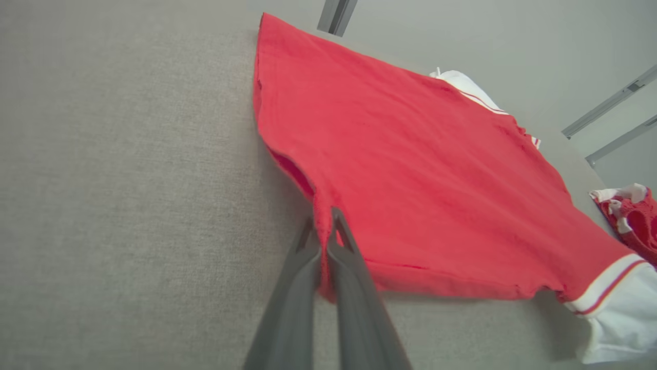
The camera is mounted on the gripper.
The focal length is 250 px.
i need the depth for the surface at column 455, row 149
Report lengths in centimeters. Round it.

around 27 cm

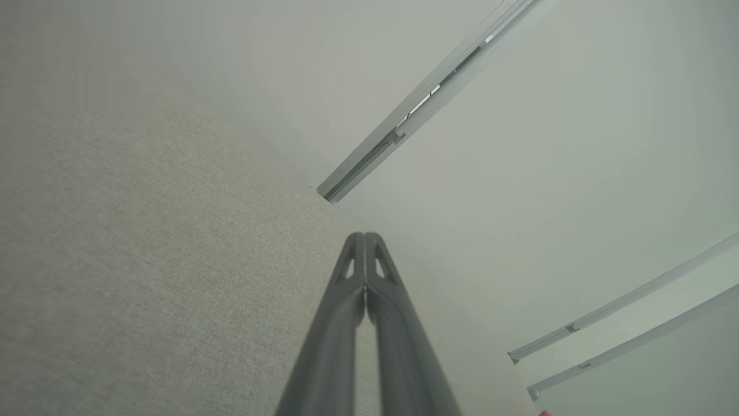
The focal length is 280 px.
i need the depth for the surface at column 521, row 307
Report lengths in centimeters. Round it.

around 101 cm

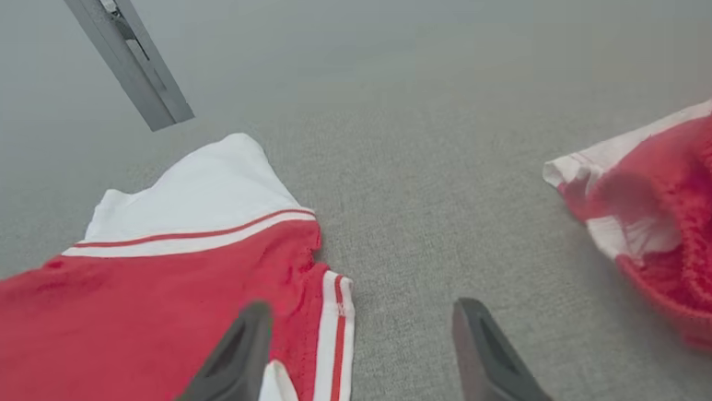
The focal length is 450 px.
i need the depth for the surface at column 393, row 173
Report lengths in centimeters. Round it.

around 27 cm

